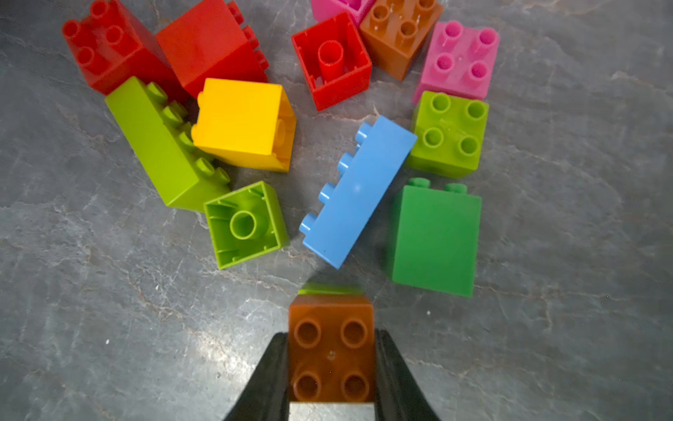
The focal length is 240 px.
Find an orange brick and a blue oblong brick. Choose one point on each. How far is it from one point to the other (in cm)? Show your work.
Orange brick: at (331, 365), depth: about 8.0 cm
Blue oblong brick: at (358, 191), depth: about 10.2 cm
Difference across the image: about 5.8 cm
Depth difference = 10.2 - 8.0 = 2.2 cm
Distance = sqrt(difference across the image^2 + depth difference^2) = sqrt(5.8^2 + 2.2^2) = 6.2 cm
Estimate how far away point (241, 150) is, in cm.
10.8
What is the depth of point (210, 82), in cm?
11.3
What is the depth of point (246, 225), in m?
0.12
